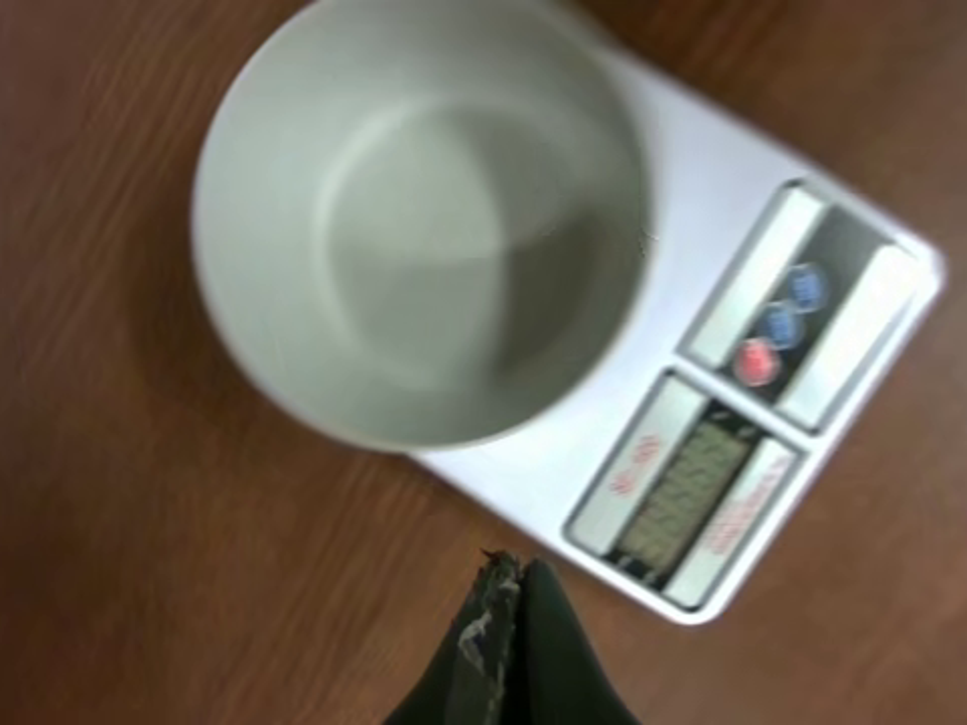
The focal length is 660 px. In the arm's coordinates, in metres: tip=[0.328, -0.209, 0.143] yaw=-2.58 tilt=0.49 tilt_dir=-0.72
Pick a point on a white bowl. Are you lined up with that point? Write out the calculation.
White bowl: pixel (424, 204)
Going straight down, the gripper lands at: (585, 468)
Offset right in the picture ≈ -0.051 m
Offset up in the picture ≈ 0.085 m
Picture right, in the arm's axes = (cos(yaw), sin(yaw)) = (cos(-2.58), sin(-2.58)) = (-0.846, -0.533)
Picture up, in the arm's axes = (-sin(yaw), cos(yaw)) = (0.533, -0.846)
Move = offset right × picture right + offset up × picture up = -0.051 × (-0.846, -0.533) + 0.085 × (0.533, -0.846) = (0.088, -0.045) m
Goal = tip + move = (0.328, -0.209) + (0.088, -0.045) = (0.416, -0.254) m
Distance to move = √(0.088² + (-0.045)²) = 0.099 m
Lined up (within 0.02 m)? 0.099 ≥ 0.02, so no
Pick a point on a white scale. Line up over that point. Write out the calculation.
White scale: pixel (657, 474)
Going straight down, the gripper lands at: (585, 468)
Offset right in the picture ≈ 0.024 m
Offset up in the picture ≈ -0.002 m
Picture right, in the arm's axes = (cos(yaw), sin(yaw)) = (cos(-2.58), sin(-2.58)) = (-0.846, -0.533)
Picture up, in the arm's axes = (-sin(yaw), cos(yaw)) = (0.533, -0.846)
Move = offset right × picture right + offset up × picture up = 0.024 × (-0.846, -0.533) + (-0.002) × (0.533, -0.846) = (-0.021, -0.011) m
Goal = tip + move = (0.328, -0.209) + (-0.021, -0.011) = (0.307, -0.220) m
Distance to move = √((-0.021)² + (-0.011)²) = 0.024 m
Lined up before moving (within 0.02 m)? 0.024 ≥ 0.02, so no
